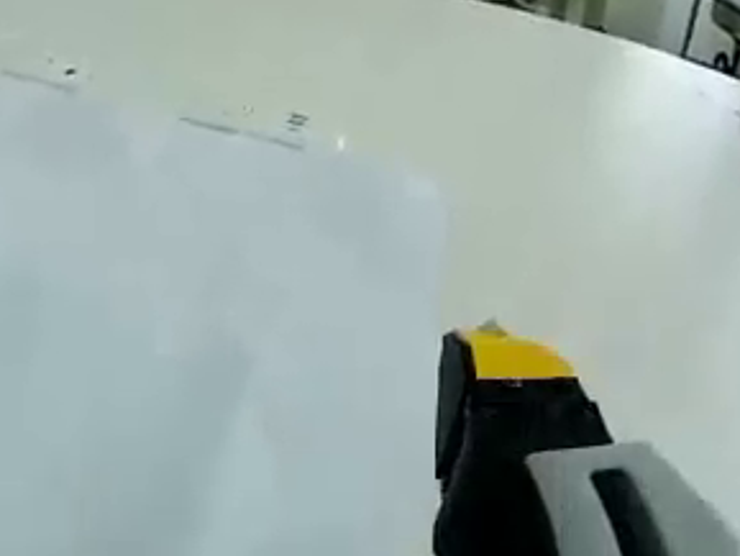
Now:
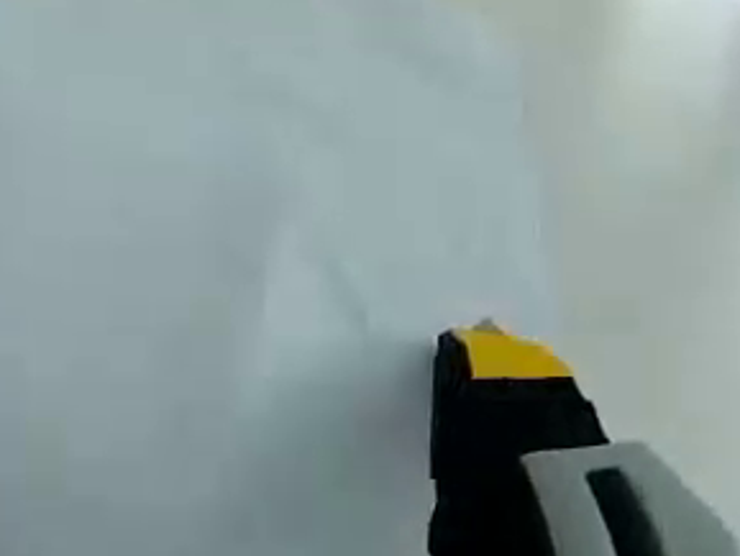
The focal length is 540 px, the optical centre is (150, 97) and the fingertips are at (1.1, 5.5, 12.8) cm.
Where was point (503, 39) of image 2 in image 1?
[469, 189]
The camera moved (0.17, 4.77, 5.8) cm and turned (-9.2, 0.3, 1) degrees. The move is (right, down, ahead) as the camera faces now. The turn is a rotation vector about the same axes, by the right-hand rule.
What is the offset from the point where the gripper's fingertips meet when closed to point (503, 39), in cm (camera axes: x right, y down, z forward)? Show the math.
Same point in image 1: (469, 189)
Lens distortion: too large to triangulate
Depth ~ 23.9 cm
Right of the camera ~ 18.6 cm
Down from the camera ~ -3.0 cm
Offset = (right, down, depth) - fingertips = (18.6, -3.0, 23.9) - (1.1, 5.5, 12.8) = (17.5, -8.5, 11.1) cm
Would the fingertips close on that exact spot? no
